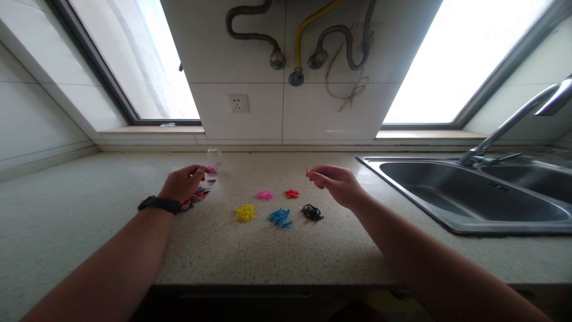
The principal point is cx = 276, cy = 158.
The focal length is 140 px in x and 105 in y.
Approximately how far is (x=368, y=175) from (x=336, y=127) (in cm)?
30.0

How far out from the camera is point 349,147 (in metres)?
0.695

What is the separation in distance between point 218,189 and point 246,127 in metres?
0.375

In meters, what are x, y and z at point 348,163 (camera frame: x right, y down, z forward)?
(0.296, 0.026, 0.576)

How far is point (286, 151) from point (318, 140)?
0.171 meters

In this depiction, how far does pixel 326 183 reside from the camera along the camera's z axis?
0.800 ft

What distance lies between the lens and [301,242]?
26.9 centimetres

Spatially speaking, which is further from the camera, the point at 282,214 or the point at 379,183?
the point at 379,183

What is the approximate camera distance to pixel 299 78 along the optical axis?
0.462 meters

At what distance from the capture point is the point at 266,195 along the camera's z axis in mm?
387

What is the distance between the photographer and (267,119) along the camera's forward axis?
612 millimetres

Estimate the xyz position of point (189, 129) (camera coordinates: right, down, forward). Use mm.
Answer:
(-430, -191, 684)

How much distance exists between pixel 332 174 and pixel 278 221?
0.596 ft

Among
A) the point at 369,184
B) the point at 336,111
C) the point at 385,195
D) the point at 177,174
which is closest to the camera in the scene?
the point at 177,174

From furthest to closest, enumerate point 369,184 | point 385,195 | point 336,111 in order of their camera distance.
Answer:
point 336,111 → point 369,184 → point 385,195

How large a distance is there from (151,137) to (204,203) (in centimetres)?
59.5

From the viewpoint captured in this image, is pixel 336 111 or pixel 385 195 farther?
pixel 336 111

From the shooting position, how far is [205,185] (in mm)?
442

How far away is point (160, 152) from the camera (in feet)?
2.248

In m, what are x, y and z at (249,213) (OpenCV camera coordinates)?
(-0.065, 0.169, 0.330)

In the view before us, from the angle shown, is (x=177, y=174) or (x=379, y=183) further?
(x=379, y=183)

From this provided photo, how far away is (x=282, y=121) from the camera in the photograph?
61.5 centimetres

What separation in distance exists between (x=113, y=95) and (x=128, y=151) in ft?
1.232
